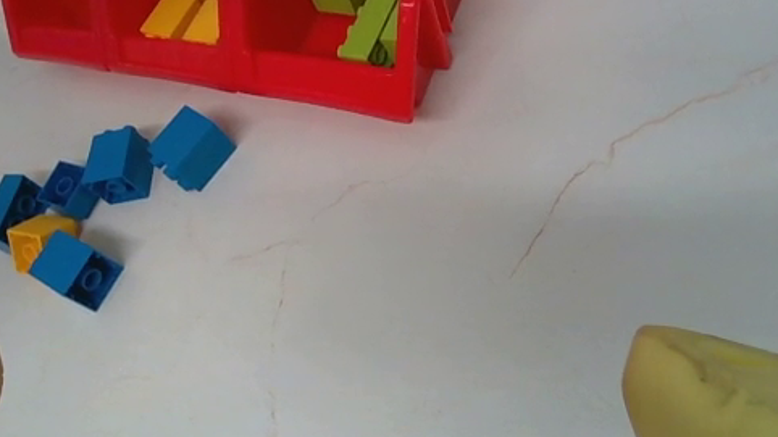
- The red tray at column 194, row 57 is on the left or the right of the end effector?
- Left.
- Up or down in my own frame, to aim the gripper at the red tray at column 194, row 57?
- Down.
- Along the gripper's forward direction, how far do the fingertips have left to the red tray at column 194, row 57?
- 32.7 cm.
